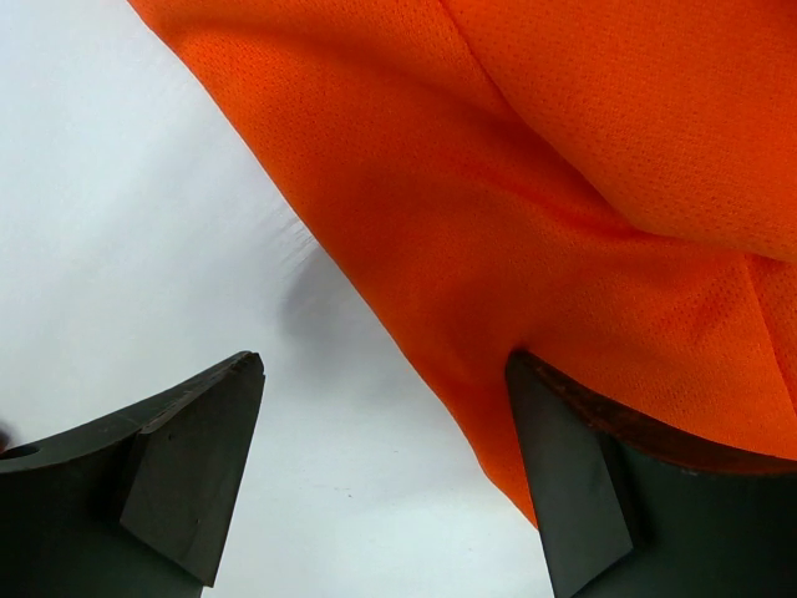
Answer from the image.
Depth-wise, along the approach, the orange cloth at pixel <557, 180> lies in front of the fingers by 0.016 metres.
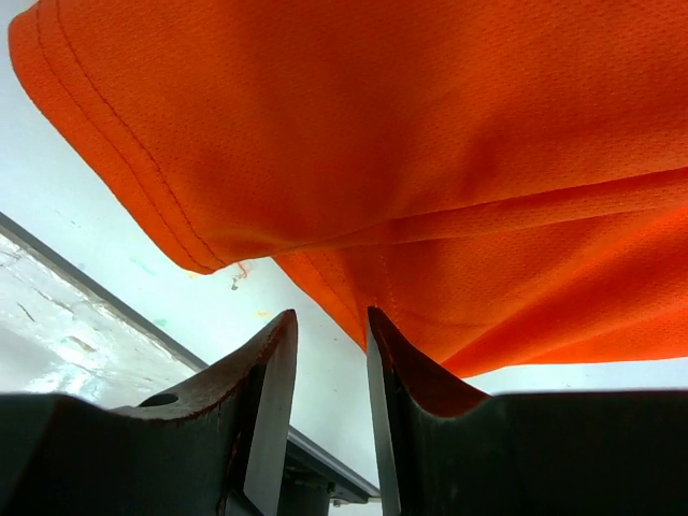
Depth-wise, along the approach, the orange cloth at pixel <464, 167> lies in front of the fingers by 0.009 metres.
